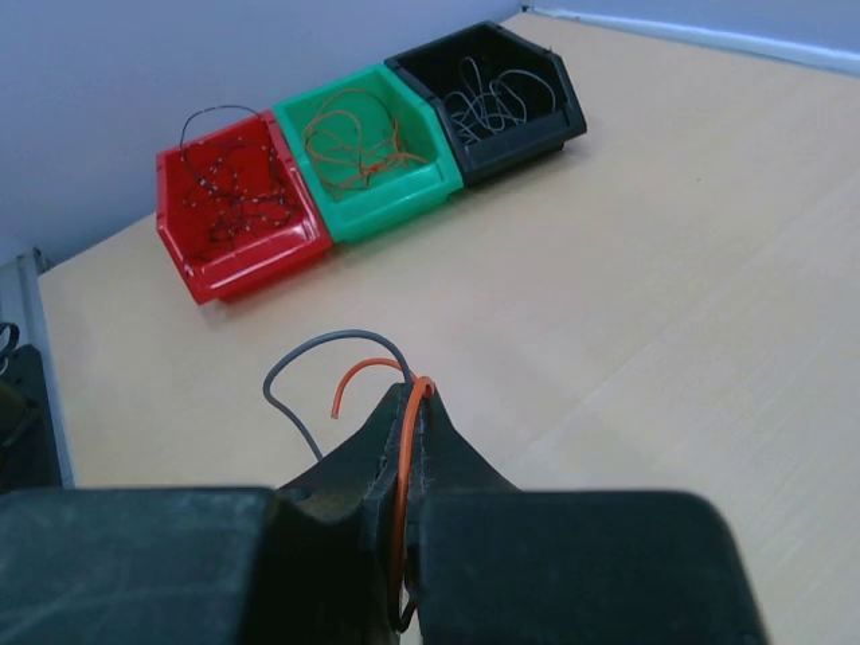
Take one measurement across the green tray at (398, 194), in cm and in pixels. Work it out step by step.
Actual size ≈ 12.1 cm
Opposite edges: (305, 178), (437, 118)
Size in pixels = √((437 − 305)² + (178 − 118)²) = 145 px
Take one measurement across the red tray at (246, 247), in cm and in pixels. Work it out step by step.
Actual size ≈ 11.8 cm
Opposite edges: (164, 242), (301, 177)
Size in pixels = √((301 − 164)² + (242 − 177)²) = 152 px
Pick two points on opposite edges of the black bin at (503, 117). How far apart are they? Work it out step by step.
Actual size ≈ 11.8 cm
Opposite edges: (439, 118), (563, 66)
Size in pixels = √((563 − 439)² + (118 − 66)²) = 134 px
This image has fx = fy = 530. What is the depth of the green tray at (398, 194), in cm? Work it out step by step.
Depth = focal length × actual size / size in pixels = 530 × 12.1 / 145 = 44.2 cm
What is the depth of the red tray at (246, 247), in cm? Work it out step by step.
Depth = focal length × actual size / size in pixels = 530 × 11.8 / 152 = 41.1 cm
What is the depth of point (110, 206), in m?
0.627
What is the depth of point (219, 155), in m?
0.503
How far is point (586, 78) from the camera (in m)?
0.582
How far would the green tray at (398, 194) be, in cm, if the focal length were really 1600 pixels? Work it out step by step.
Depth = focal length × actual size / size in pixels = 1600 × 12.1 / 145 = 133.5 cm
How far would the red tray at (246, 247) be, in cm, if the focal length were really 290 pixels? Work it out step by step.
Depth = focal length × actual size / size in pixels = 290 × 11.8 / 152 = 22.5 cm
